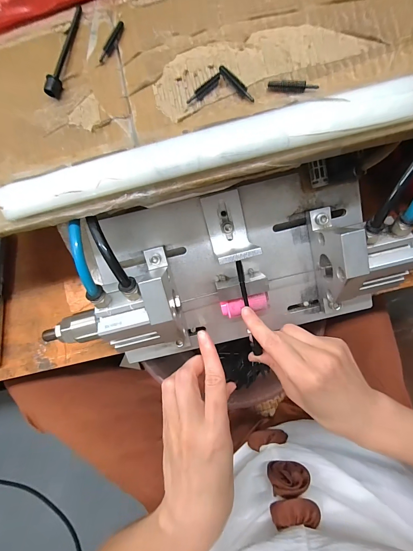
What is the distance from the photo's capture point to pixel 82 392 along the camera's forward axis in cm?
40.9

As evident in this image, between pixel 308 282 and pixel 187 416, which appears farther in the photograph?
pixel 308 282

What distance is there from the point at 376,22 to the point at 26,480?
73.73 inches

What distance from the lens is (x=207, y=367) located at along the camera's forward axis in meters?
0.237

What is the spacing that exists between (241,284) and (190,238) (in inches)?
2.81

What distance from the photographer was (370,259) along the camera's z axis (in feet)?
0.784

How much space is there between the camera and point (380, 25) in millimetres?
195

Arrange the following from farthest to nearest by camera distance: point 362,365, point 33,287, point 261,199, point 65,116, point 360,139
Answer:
point 362,365, point 33,287, point 261,199, point 65,116, point 360,139

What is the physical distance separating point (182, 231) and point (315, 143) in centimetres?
14.3

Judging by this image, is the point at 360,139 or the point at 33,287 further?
the point at 33,287

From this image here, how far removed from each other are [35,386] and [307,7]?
518mm

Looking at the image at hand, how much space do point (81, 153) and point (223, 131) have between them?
0.107m

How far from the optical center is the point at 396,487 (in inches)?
12.81

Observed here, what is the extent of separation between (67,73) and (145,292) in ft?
0.585

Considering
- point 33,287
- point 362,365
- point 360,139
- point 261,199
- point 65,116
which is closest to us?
point 360,139

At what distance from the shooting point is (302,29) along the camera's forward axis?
200mm

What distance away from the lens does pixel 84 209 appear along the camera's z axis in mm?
204

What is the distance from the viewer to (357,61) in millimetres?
194

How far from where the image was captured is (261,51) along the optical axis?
202 millimetres

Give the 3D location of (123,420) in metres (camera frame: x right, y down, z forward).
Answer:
(-0.123, 0.215, 0.414)

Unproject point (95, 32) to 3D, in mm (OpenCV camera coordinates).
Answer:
(-85, -187, 215)

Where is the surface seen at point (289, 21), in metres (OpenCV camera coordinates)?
(0.060, -0.183, 0.201)

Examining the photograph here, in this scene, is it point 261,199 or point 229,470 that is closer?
point 229,470
